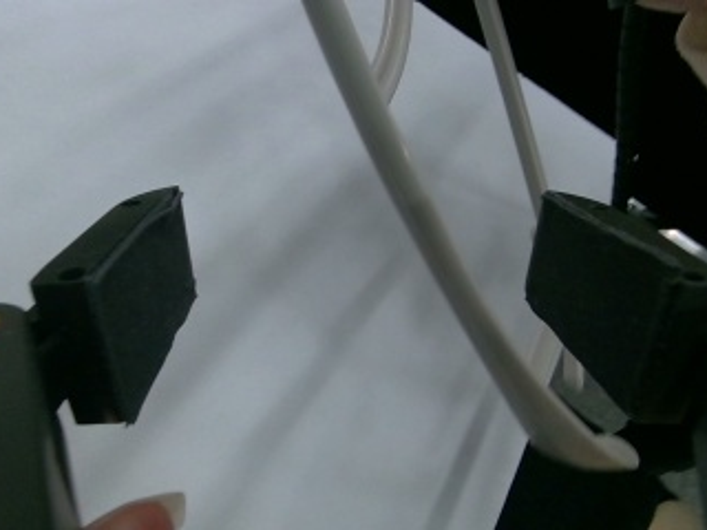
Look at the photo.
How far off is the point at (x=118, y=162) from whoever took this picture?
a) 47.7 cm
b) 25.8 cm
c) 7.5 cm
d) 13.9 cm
b)
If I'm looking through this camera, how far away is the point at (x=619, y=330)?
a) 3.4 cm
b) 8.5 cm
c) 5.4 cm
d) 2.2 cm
b)
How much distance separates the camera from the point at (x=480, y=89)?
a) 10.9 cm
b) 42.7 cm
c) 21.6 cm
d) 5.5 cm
b)
